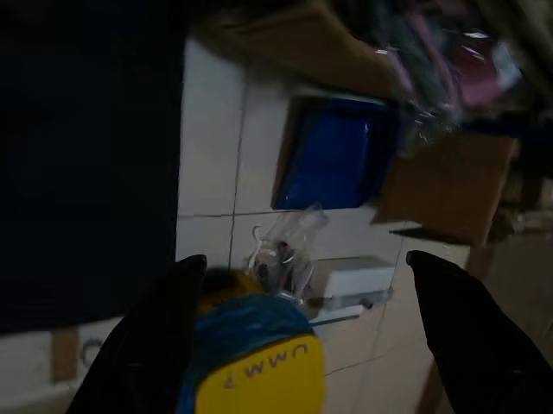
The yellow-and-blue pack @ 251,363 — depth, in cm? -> about 48.5 cm
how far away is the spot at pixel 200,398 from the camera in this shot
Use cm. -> about 46.0 cm
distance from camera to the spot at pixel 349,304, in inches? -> about 32.0 in
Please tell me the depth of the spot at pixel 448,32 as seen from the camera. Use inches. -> about 13.7 in
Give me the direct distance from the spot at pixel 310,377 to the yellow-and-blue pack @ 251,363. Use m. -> about 0.117 m
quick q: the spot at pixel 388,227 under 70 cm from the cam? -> nope
